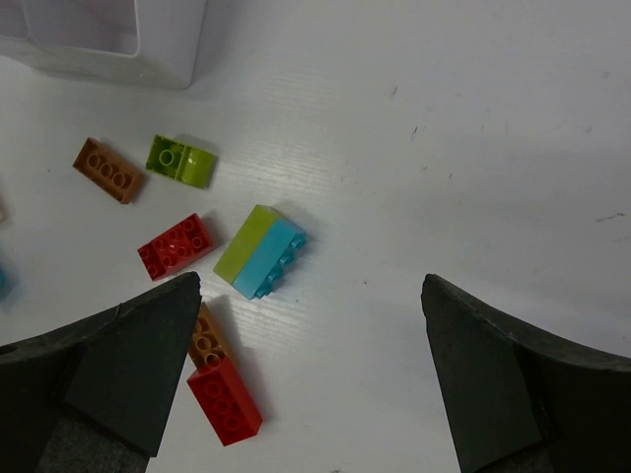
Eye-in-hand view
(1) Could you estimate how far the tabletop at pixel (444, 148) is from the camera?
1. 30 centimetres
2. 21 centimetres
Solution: 1
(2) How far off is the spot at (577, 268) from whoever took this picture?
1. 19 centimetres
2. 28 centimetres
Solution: 2
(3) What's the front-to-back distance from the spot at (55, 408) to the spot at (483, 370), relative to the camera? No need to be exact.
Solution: 2 centimetres
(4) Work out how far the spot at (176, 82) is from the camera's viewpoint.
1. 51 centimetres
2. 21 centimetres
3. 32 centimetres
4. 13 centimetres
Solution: 3
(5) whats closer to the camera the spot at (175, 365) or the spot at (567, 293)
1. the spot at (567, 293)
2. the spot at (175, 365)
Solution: 2
